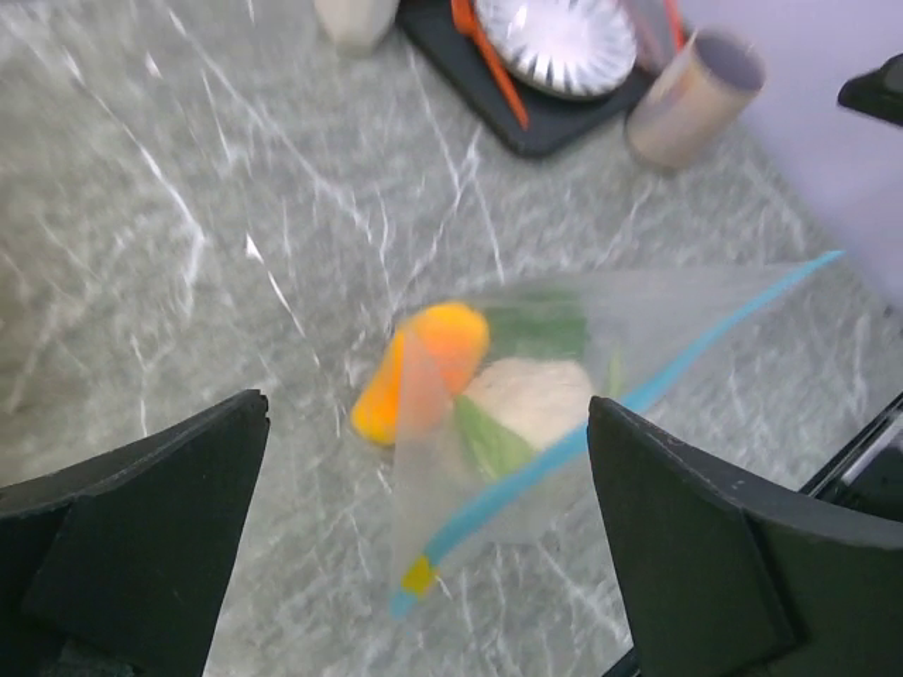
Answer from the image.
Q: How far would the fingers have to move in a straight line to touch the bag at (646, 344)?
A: Approximately 41.8 centimetres
